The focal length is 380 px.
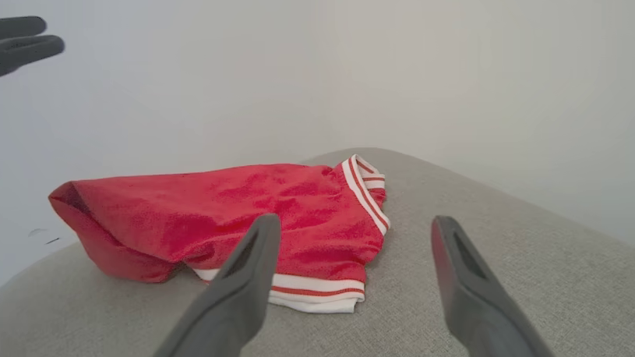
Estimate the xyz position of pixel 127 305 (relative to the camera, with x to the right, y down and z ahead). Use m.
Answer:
(-0.154, 0.104, 0.330)

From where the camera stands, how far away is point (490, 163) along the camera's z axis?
59.0 centimetres

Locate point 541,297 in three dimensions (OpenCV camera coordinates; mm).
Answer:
(167, 89, 276)

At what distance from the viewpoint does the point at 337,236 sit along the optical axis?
1.052ft

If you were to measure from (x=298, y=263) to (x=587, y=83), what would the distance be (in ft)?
1.362

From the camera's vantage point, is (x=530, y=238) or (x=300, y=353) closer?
(x=300, y=353)

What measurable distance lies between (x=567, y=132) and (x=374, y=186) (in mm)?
279

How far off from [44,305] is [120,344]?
10.9 centimetres

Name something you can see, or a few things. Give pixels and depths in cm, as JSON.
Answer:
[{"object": "garment", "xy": [205, 206], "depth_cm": 34.4}]

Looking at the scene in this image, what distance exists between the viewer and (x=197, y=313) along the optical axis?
0.080 metres

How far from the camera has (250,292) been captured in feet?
0.292

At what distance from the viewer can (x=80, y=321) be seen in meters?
0.327

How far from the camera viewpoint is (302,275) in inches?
11.48

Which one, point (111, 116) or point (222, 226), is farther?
point (111, 116)

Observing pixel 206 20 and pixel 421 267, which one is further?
pixel 206 20

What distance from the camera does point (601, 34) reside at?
41.0 centimetres

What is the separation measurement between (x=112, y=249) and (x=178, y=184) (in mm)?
75

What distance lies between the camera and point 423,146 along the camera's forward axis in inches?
27.81
